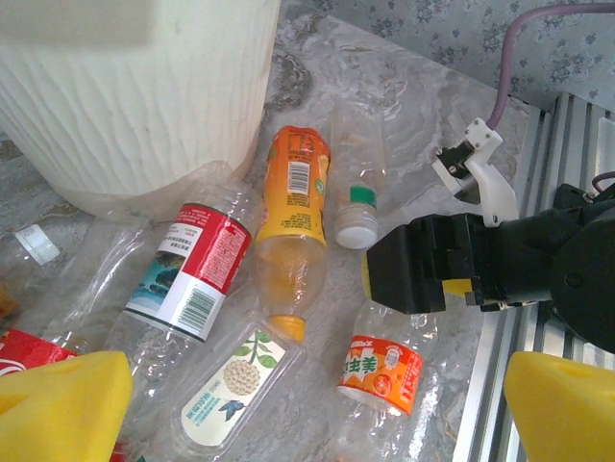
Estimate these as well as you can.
<question>How wide does the hand have to open to take the orange label at pixel (382, 368)? Round it.</question>
<answer>5 cm.</answer>
<question>Based on this photo, what's the distance between the red label at pixel (218, 250) and the orange label at pixel (382, 368)? Round it.</question>
<answer>15 cm.</answer>
